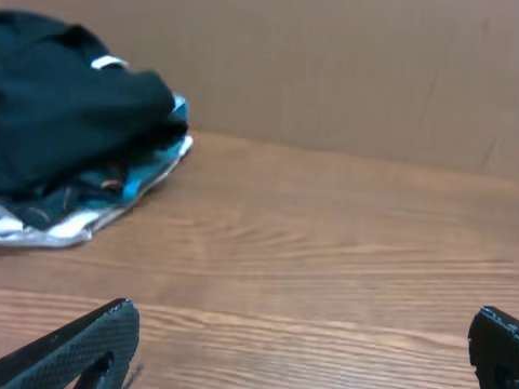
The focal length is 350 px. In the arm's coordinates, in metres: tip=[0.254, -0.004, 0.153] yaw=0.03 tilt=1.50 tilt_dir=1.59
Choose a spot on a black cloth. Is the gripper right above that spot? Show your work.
Black cloth: at (60, 118)
Spot straight below the gripper: below the picture
Offset right in the picture ≈ -0.206 m
Offset up in the picture ≈ 0.226 m
Picture right, in the arm's axes = (cos(yaw), sin(yaw)) = (cos(0.03), sin(0.03)) = (1.000, 0.030)
Picture up, in the arm's axes = (-sin(yaw), cos(yaw)) = (-0.030, 1.000)
Move = offset right · picture right + offset up · picture up = -0.206 · (1.000, 0.030) + 0.226 · (-0.030, 1.000) = (-0.213, 0.220) m
New position = tip + move = (0.254, -0.004) + (-0.213, 0.220) = (0.041, 0.216) m
Length of the move = √((-0.213)² + 0.220²) = 0.306 m
Lined up (within 0.02 m)? 0.306 ≥ 0.02, so no
